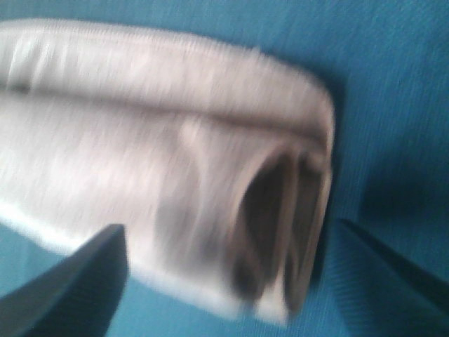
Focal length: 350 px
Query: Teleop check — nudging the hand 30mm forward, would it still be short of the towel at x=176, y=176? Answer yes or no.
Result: No
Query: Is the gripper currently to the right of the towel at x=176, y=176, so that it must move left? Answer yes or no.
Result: Yes
